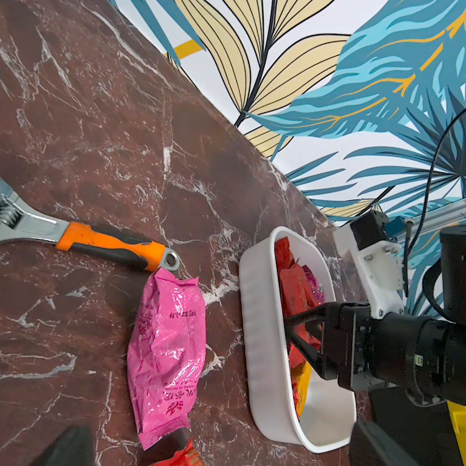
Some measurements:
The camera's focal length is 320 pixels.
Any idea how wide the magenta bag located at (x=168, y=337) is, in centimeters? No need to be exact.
6 cm
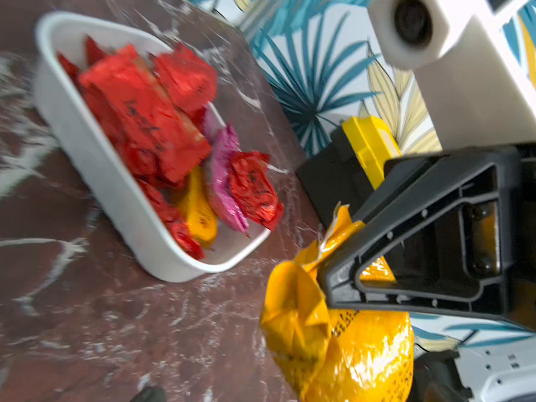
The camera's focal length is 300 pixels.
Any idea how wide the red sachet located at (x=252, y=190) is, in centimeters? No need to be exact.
4 cm
